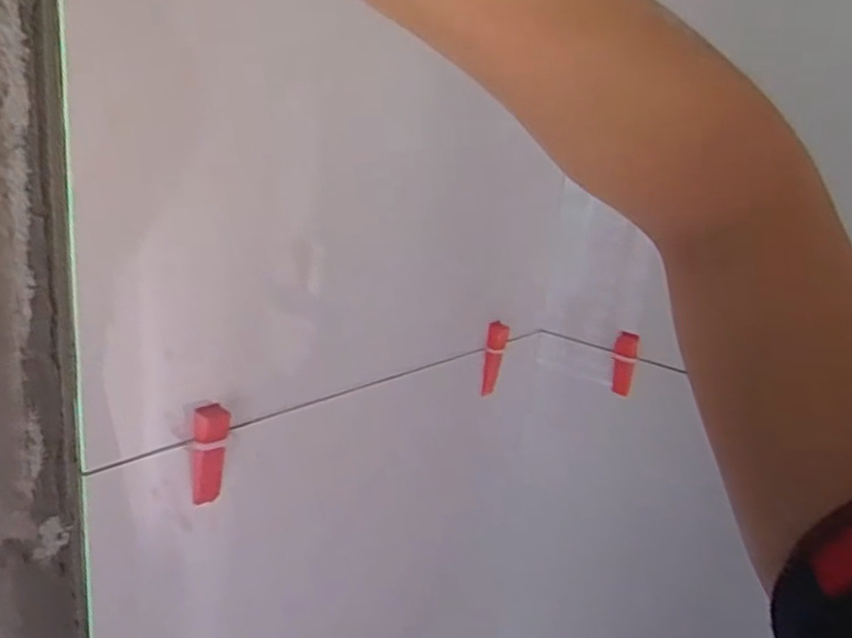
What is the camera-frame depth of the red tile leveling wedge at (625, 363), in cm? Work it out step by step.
Opposite edges: (627, 331), (622, 396)
Real size across the view ≈ 6.9 cm
Apparent size = √((627 − 622)² + (396 − 331)²) = 65 px
Focal length ≈ 680 px
Distance = focal length × real size ÷ apparent size = 680 × 6.9 ÷ 65 = 72.2 cm
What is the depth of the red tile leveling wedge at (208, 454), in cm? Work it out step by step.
Opposite edges: (212, 403), (207, 503)
Real size across the view ≈ 6.6 cm
Apparent size = √((212 − 207)² + (503 − 403)²) = 100 px
Distance = focal length × real size ÷ apparent size = 680 × 6.6 ÷ 100 = 44.9 cm
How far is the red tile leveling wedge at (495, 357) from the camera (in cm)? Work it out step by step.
Opposite edges: (500, 321), (488, 395)
Real size across the view ≈ 7.8 cm
Apparent size = √((500 − 488)² + (395 − 321)²) = 75 px
Distance = focal length × real size ÷ apparent size = 680 × 7.8 ÷ 75 = 70.7 cm
